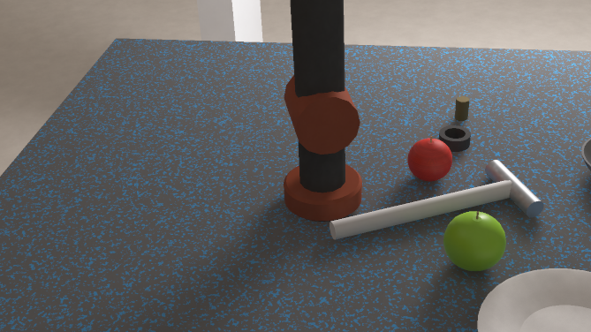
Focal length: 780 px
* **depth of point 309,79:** 970 millimetres.
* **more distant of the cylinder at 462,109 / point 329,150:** The cylinder at 462,109.
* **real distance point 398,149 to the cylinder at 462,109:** 139 millimetres.
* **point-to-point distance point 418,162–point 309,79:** 231 millimetres.
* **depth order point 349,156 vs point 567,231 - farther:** Point 349,156.
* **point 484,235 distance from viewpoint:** 925 millimetres.
